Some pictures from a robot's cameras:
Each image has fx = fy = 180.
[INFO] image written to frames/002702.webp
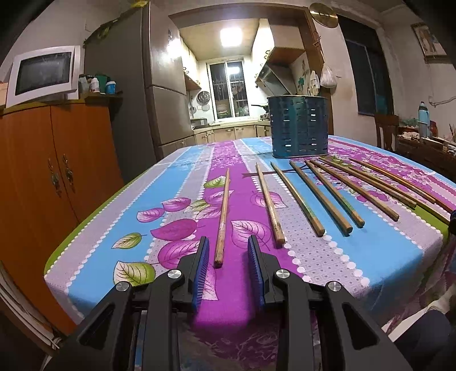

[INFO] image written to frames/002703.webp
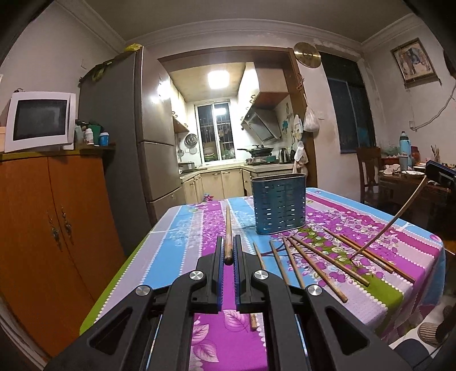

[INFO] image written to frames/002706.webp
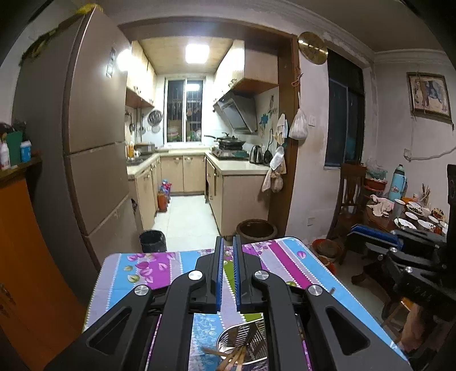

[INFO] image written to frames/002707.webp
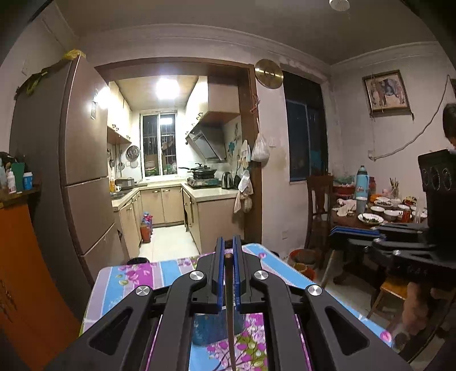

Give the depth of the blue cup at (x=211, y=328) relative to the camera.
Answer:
~29.7 centimeters
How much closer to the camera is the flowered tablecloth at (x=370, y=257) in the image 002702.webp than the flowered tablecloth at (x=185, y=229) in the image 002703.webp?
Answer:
45.6 centimeters
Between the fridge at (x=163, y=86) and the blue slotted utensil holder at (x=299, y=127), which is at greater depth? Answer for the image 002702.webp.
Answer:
The fridge
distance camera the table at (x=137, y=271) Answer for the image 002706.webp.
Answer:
~47.4 centimeters
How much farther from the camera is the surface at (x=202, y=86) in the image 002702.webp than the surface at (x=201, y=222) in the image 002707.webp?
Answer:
130.1 centimeters
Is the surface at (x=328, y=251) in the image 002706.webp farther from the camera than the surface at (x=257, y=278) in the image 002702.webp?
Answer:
Yep
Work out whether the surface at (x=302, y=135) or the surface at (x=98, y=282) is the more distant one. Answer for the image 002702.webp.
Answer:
The surface at (x=302, y=135)
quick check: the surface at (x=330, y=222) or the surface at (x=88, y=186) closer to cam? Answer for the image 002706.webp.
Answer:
The surface at (x=88, y=186)
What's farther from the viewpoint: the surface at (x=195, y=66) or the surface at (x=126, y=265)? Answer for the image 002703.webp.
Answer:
The surface at (x=195, y=66)
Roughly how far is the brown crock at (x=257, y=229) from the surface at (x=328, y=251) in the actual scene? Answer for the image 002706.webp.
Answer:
~77.3 centimeters
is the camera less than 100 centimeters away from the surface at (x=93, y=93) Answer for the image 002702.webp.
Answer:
Yep
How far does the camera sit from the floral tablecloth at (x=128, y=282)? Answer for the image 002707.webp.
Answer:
~51.8 centimeters
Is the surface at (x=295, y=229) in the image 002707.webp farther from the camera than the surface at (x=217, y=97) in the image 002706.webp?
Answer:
Nope
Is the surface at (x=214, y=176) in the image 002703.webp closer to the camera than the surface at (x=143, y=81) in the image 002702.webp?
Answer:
Nope
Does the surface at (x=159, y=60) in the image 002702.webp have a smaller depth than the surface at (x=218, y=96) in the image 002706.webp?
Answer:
Yep
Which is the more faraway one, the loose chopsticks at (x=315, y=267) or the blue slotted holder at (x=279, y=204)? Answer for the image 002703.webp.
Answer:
The blue slotted holder
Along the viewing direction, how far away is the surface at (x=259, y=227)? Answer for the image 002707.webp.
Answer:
~172.0 centimeters
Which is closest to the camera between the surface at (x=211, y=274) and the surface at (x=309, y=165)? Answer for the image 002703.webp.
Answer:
The surface at (x=211, y=274)
